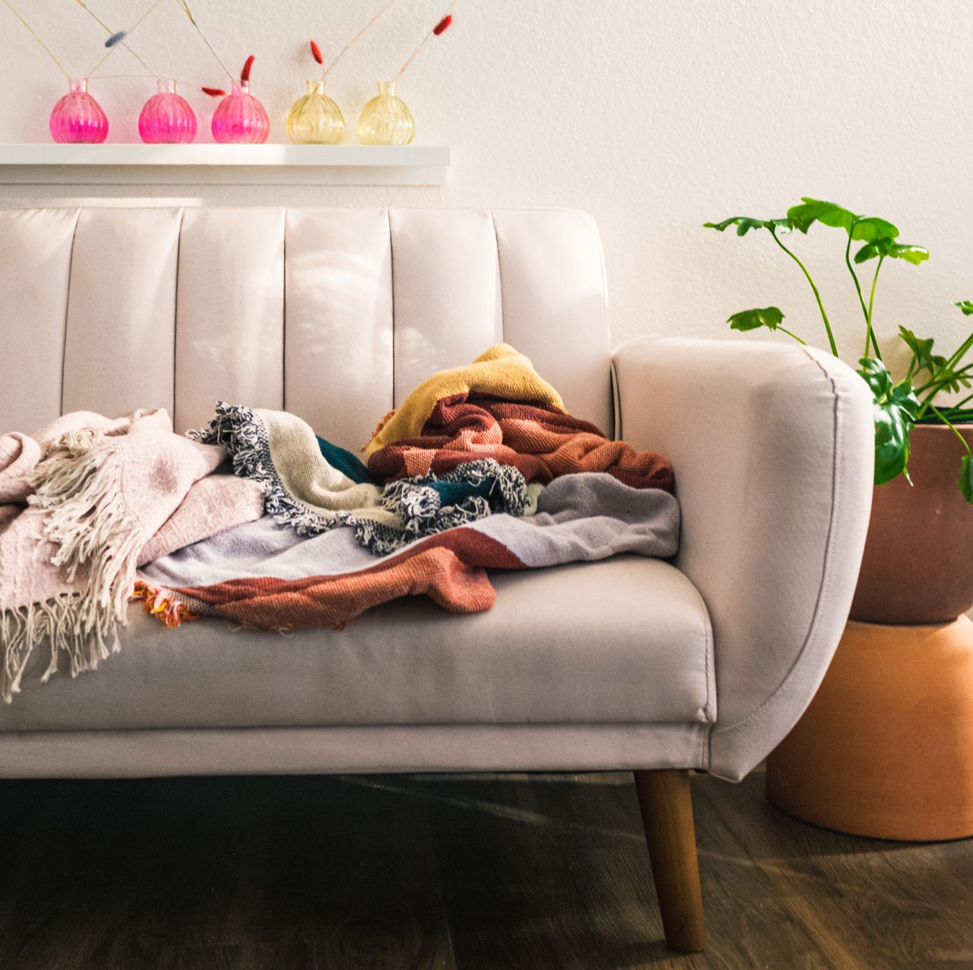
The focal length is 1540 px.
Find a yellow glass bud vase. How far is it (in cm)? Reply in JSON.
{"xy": [316, 118], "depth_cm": 207.5}
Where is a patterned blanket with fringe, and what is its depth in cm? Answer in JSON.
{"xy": [423, 566], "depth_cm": 141.2}
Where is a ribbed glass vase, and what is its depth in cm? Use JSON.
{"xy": [78, 117], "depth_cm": 205.3}
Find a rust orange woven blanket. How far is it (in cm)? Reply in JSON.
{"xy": [517, 445], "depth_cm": 170.7}
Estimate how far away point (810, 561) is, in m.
1.406
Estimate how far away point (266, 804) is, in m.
1.789
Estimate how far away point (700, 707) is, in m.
1.432
